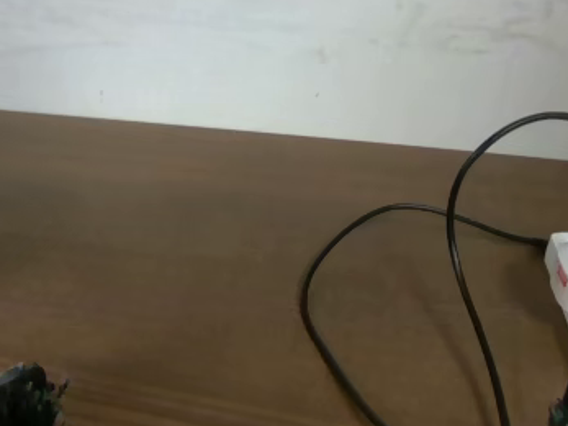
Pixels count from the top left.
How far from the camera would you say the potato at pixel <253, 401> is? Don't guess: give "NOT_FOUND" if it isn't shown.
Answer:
NOT_FOUND
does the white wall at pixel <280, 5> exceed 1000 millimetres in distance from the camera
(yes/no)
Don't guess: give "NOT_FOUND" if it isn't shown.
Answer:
No
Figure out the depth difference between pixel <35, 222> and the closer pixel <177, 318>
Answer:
105 millimetres
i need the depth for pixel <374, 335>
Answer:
350 millimetres
